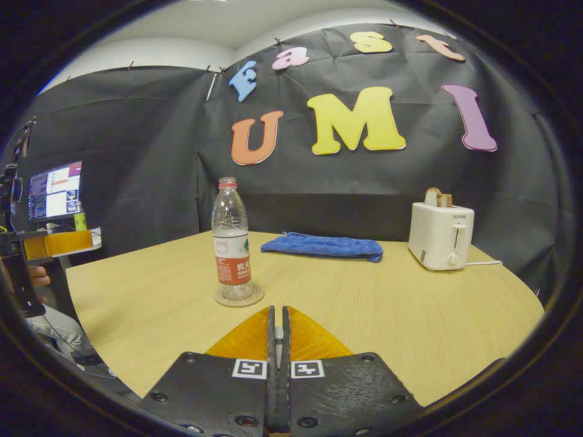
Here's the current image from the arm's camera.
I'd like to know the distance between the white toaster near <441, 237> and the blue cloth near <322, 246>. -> About 32.3 cm.
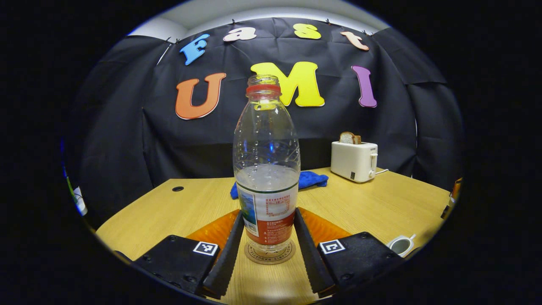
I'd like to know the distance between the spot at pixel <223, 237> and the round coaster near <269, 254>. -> About 9.1 cm.
